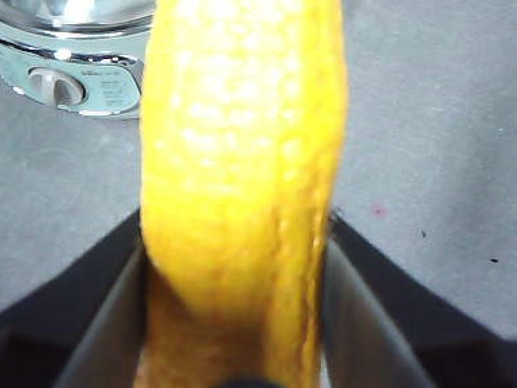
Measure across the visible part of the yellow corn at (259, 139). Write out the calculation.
Physical size ≈ 3.4 cm
Opposite edges: (141, 136), (342, 142)
Size in pixels = √((342 − 141)² + (142 − 136)²) = 201 px
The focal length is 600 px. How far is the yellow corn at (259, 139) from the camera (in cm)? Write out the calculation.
Distance from the camera = focal length × physical size / size in pixels = 600 × 3.4 / 201 = 10.1 cm
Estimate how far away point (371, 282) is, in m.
0.096
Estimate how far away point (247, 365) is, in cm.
10.5
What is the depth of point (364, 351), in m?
0.095
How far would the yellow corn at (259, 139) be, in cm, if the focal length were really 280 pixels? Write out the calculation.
Distance from the camera = focal length × physical size / size in pixels = 280 × 3.4 / 201 = 4.7 cm
